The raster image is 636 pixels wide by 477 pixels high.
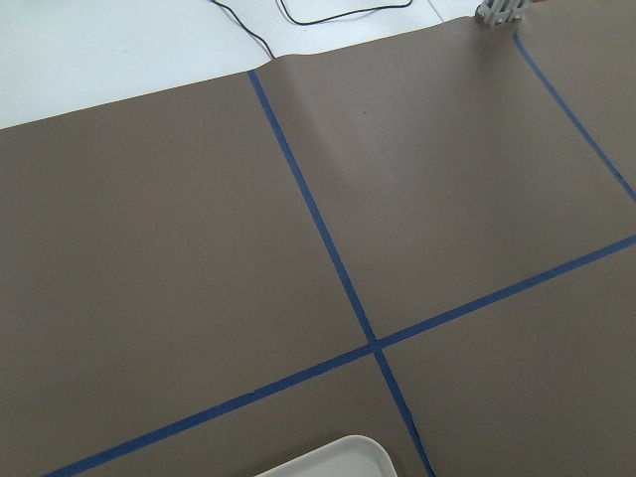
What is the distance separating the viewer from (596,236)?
1.849 feet

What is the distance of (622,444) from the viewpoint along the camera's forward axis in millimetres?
462

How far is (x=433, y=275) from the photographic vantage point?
522mm

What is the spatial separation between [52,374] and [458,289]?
42.6 cm

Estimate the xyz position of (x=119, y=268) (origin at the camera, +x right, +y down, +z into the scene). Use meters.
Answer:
(-0.212, 0.029, 0.493)

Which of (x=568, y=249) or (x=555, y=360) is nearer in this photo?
(x=555, y=360)

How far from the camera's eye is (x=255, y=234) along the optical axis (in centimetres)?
52.4

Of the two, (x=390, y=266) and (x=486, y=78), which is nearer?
(x=390, y=266)

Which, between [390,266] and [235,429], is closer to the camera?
[235,429]

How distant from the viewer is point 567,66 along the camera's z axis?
68.2 centimetres

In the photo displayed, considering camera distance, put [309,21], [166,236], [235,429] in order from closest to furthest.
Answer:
[235,429], [166,236], [309,21]

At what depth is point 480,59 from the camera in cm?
67.1

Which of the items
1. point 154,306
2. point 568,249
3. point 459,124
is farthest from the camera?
point 459,124

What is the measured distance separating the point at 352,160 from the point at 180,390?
12.93 inches

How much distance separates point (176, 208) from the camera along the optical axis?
20.80 inches

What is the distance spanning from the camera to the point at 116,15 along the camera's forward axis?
0.785 meters

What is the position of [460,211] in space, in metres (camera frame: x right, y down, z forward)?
(0.172, -0.036, 0.561)

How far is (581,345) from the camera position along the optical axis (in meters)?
0.503

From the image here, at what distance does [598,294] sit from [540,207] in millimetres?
122

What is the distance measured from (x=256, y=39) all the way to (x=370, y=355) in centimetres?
58.4

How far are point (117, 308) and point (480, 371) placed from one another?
14.99 inches

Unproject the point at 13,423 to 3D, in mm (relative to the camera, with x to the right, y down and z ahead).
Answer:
(-281, 168, 422)

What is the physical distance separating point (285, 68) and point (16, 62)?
1.459 feet
